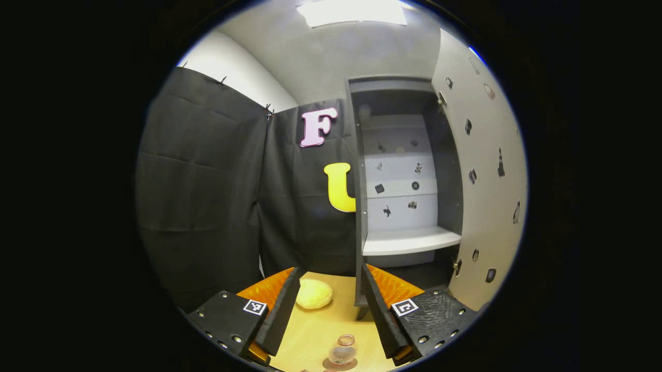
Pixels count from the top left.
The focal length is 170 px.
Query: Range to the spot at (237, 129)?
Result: 105.0 cm.
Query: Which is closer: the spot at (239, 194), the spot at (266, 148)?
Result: The spot at (239, 194).
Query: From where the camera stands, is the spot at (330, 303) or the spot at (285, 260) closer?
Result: The spot at (330, 303).
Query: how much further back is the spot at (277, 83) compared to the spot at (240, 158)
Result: 104.0 cm.
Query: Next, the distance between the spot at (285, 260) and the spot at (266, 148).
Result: 99.0 cm.
